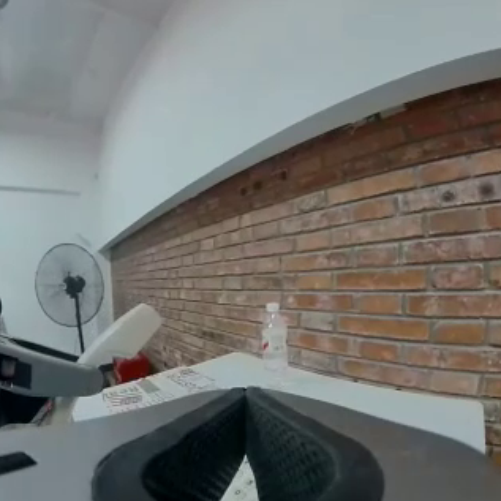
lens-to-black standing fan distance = 2027 millimeters
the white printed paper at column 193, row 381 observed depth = 591 millimeters
